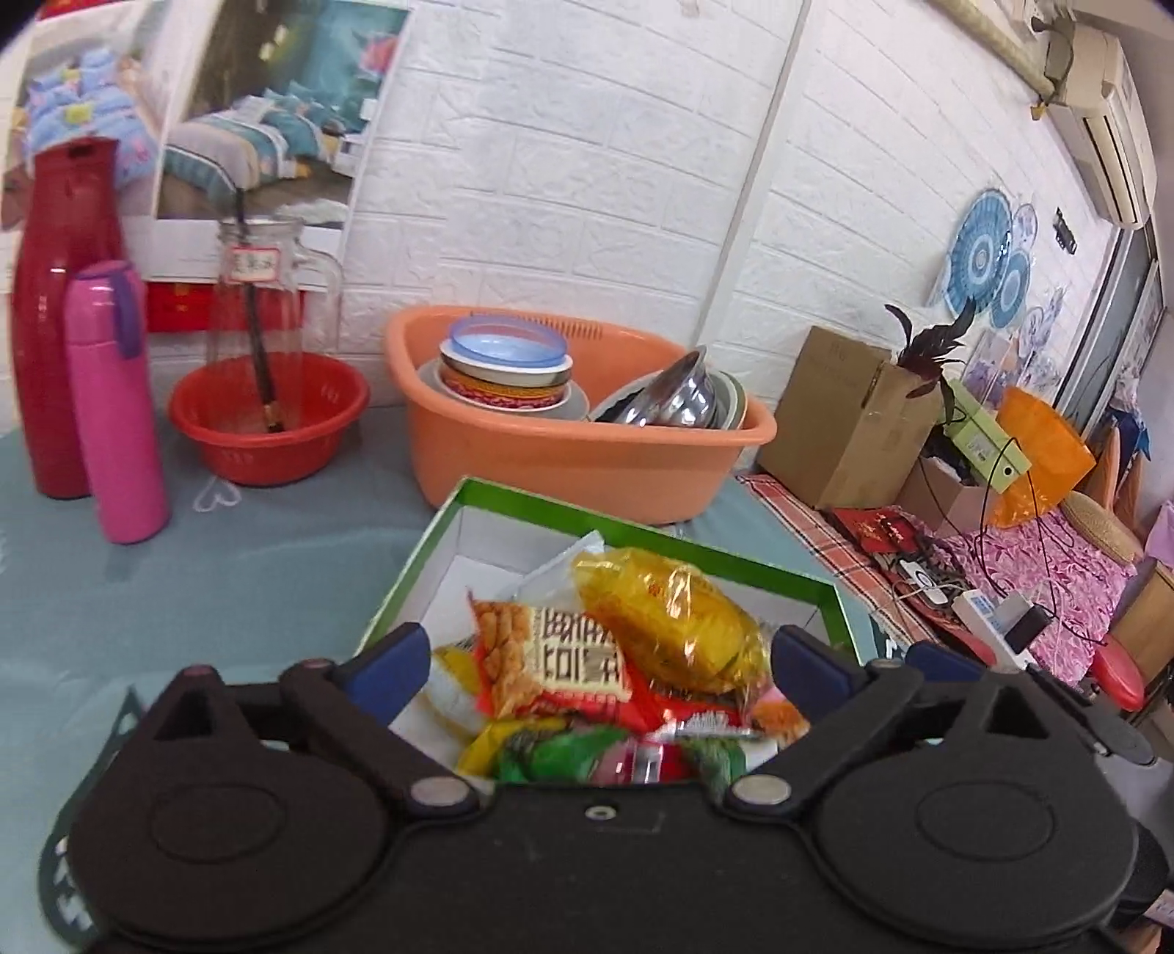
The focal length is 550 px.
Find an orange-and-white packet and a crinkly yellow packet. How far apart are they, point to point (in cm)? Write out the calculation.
Orange-and-white packet: pixel (558, 654), depth ≈ 24.9 cm
Crinkly yellow packet: pixel (668, 617), depth ≈ 25.1 cm
Offset in the image plane ≈ 5.4 cm
Depth offset = 25.1 - 24.9 = 0.2 cm
Straight-line distance = √(offset in the image plane² + depth offset²) = √(5.4² + 0.2²) = 5.4 cm
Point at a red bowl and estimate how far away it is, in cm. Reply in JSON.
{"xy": [271, 459], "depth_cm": 36.2}
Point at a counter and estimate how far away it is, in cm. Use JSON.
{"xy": [243, 580], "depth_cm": 30.5}
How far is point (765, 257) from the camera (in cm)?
65.1
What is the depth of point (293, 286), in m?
0.382
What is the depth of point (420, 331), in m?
0.463
